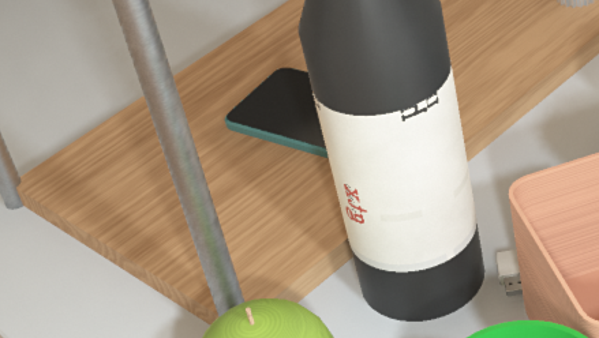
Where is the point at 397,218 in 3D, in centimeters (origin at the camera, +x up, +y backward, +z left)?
(-2.7, -71.3, -5.4)

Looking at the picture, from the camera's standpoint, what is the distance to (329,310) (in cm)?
78.4

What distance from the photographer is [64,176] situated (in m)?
0.922

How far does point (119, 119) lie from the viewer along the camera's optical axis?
38.00 inches

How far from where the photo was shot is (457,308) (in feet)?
2.495

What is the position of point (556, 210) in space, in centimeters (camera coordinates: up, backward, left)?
(-2.3, -72.4, -14.3)

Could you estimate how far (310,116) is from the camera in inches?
35.57

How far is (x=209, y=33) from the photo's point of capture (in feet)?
3.509

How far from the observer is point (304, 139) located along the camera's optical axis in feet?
2.898

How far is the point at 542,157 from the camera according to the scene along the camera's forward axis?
0.855 m

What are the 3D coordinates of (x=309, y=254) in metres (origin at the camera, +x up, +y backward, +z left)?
(-0.052, -0.803, -0.006)

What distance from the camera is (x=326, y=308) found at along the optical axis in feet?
2.577
